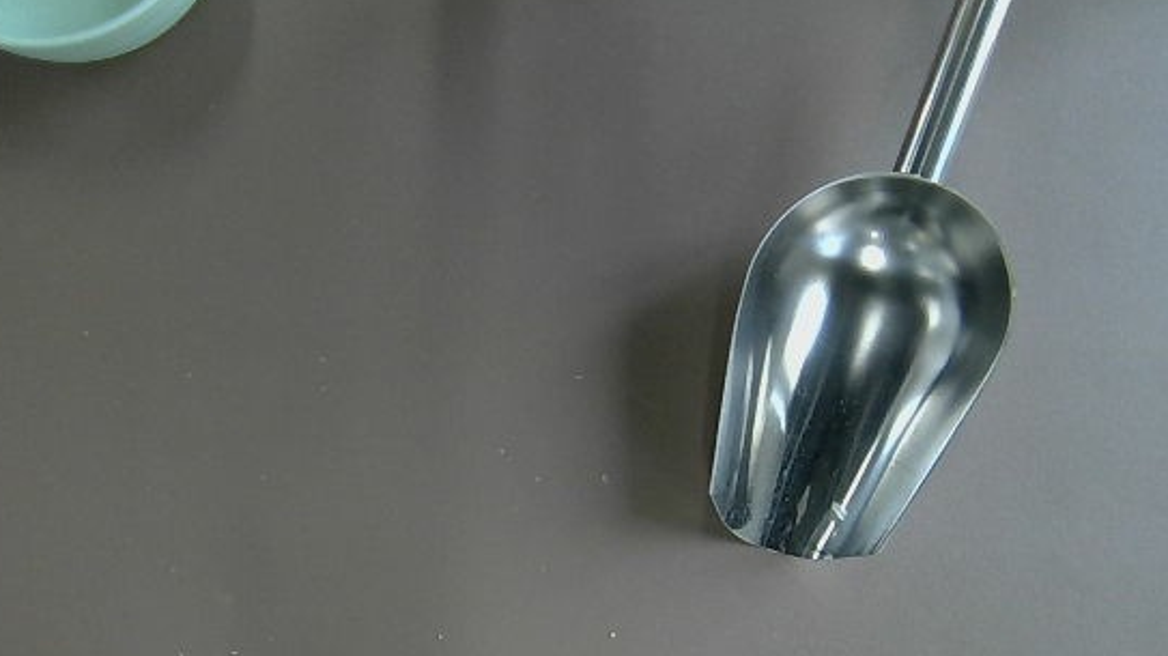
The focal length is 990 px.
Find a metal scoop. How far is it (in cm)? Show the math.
Position in the image: (865, 373)
Edge pixels: (777, 220), (1010, 281)
Size in the image = sqrt((1010 - 777)**2 + (281 - 220)**2) = 241 px
Physical size ~ 8.5 cm
Distance = focal length * physical size / size in the image = 990 * 8.5 / 241 = 34.9 cm
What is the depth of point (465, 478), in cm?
40.5
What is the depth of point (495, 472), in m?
0.405
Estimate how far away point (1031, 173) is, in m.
0.398
